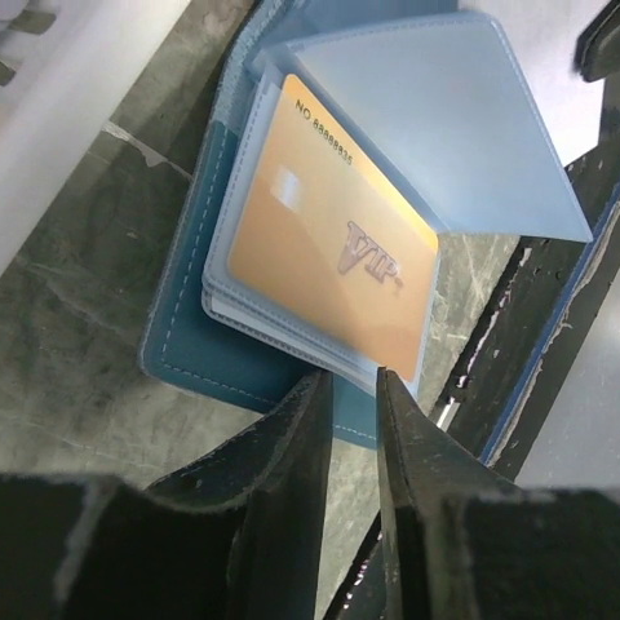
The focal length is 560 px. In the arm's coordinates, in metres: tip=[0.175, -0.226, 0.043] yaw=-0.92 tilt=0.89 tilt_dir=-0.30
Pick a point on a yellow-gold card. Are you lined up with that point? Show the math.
Yellow-gold card: pixel (335, 251)
Spot straight below the gripper: (344, 373)
Offset right in the image ≈ 0.004 m
Offset up in the image ≈ 0.032 m
Image right, in the arm's axes = (cos(yaw), sin(yaw)) = (cos(-0.92), sin(-0.92)) = (0.606, -0.796)
Image up, in the arm's axes = (-sin(yaw), cos(yaw)) = (0.796, 0.606)
Move = offset right * image right + offset up * image up = 0.004 * (0.606, -0.796) + 0.032 * (0.796, 0.606) = (0.028, 0.016) m
New position = tip + move = (0.175, -0.226) + (0.028, 0.016) = (0.203, -0.210) m
Distance to move = sqrt(0.028^2 + 0.016^2) = 0.032 m
Lined up (within 0.02 m)? 0.032 >= 0.02, so no
